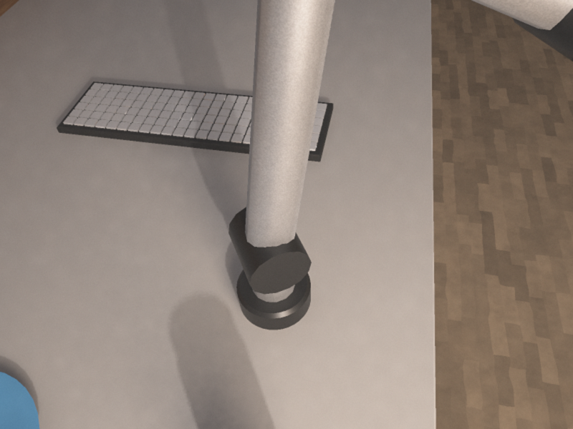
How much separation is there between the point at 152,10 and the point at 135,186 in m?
0.54

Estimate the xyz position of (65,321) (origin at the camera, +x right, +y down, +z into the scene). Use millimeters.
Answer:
(-258, 125, 557)

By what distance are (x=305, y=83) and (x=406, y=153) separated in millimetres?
423

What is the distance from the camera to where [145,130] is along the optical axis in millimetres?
751

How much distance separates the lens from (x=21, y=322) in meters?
0.56

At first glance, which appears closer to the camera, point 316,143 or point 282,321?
point 282,321

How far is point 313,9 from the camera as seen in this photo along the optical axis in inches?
11.33

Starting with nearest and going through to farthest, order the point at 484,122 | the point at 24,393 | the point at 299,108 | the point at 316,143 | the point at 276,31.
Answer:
the point at 276,31 < the point at 299,108 < the point at 24,393 < the point at 316,143 < the point at 484,122

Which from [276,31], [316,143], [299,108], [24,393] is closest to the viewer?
[276,31]

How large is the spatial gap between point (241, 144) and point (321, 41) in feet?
1.40

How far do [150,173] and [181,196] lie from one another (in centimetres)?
7.3

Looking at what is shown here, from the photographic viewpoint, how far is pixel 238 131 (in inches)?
29.07

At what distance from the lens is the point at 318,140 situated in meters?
0.72

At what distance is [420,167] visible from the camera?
2.274 feet

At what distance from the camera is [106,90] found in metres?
0.83

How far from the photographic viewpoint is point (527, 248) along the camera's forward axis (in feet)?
5.11

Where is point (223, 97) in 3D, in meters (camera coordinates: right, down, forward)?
(-0.106, -0.196, 0.798)

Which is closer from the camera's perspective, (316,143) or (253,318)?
(253,318)

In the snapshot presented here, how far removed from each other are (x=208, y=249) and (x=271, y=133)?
29.5 cm

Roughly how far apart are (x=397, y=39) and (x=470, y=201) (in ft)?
3.09

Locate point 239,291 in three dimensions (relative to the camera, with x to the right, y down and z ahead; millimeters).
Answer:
(-52, 86, 533)

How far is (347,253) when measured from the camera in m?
0.60
